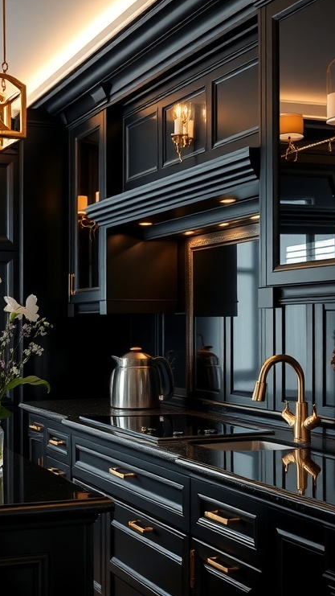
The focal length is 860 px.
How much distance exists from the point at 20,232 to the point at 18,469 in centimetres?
294

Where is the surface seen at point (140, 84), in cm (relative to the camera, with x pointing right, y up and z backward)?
(-13, 104, -418)

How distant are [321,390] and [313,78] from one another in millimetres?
1246

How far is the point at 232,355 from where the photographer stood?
13.2 ft

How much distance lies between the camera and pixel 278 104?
2.86 m

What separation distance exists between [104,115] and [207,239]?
3.00ft

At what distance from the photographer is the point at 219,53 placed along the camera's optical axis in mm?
3545

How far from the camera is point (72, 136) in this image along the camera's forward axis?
5150 millimetres

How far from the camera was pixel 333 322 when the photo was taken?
3.27m

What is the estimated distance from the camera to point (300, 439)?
3.09 m

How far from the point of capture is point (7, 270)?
522cm

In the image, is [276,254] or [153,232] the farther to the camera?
[153,232]

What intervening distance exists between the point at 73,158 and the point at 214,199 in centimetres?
180

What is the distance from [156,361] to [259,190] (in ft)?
4.95

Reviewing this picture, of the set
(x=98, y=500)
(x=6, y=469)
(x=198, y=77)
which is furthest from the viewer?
(x=198, y=77)

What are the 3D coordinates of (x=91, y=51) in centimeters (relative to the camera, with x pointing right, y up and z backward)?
(-38, 122, -425)

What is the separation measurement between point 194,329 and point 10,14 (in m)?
1.79

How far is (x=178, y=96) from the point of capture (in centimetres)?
391

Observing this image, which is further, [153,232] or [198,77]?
[153,232]

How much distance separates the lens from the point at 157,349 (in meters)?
4.90

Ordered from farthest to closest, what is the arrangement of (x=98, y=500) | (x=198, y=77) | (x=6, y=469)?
(x=198, y=77) → (x=6, y=469) → (x=98, y=500)

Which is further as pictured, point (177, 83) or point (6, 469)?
point (177, 83)

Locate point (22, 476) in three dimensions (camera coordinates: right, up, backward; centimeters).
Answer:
(-39, -48, -232)
